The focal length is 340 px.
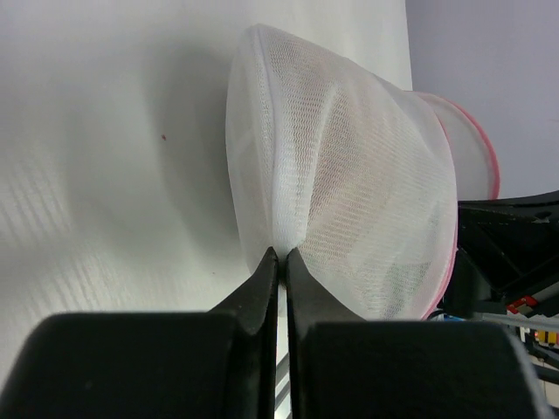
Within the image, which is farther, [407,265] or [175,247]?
[175,247]

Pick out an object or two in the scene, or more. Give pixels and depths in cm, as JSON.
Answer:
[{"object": "laundry bag", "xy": [349, 193], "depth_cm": 16.4}]

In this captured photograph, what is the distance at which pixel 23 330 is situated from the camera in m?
0.146

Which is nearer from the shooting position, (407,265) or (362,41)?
(407,265)

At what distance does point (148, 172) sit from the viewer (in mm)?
194

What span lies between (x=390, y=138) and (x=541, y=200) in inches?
5.39

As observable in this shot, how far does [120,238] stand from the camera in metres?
0.181

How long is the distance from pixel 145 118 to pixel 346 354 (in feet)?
0.631

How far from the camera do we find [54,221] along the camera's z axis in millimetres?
155

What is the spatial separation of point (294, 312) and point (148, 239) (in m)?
0.139

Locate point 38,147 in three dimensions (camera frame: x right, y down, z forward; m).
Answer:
(-0.109, -0.028, 0.151)

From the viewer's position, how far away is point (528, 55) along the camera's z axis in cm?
57.1

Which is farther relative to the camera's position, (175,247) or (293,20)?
(293,20)

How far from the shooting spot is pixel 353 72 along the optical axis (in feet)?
0.555

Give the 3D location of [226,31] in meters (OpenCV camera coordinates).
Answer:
(-0.042, -0.129, 0.245)

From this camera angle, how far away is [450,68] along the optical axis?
63.6 cm

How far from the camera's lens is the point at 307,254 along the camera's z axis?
150mm

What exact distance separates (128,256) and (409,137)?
0.163 meters
